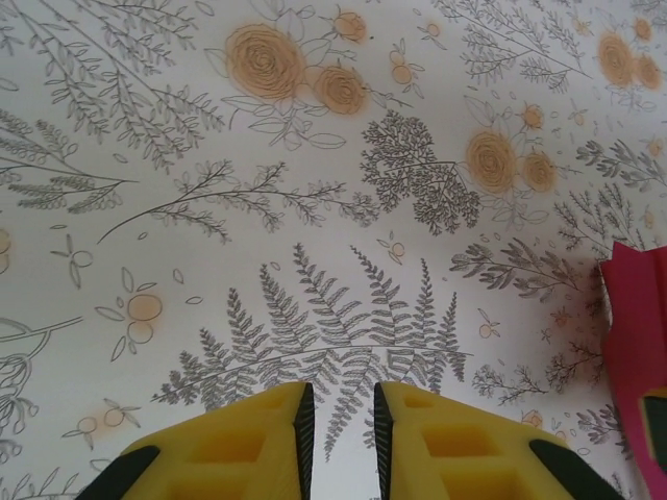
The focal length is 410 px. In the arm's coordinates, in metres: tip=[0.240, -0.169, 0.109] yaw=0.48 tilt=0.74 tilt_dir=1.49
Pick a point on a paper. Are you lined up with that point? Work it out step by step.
Paper: at (261, 193)
Going straight down, the gripper lands at: (250, 359)
Gap right in the picture ≈ 0.004 m
Gap up in the picture ≈ 0.077 m
Picture right, in the arm's axes = (cos(yaw), sin(yaw)) = (cos(0.48), sin(0.48)) = (0.887, 0.462)
Picture up, in the arm's axes = (-sin(yaw), cos(yaw)) = (-0.462, 0.887)
Move = gap right × picture right + gap up × picture up = 0.004 × (0.887, 0.462) + 0.077 × (-0.462, 0.887) = (-0.032, 0.070) m
Goal = tip + move = (0.240, -0.169) + (-0.032, 0.070) = (0.208, -0.099) m
Distance to move = √((-0.032)² + 0.070²) = 0.077 m
Lined up (within 0.02 m)? 0.077 ≥ 0.02, so no
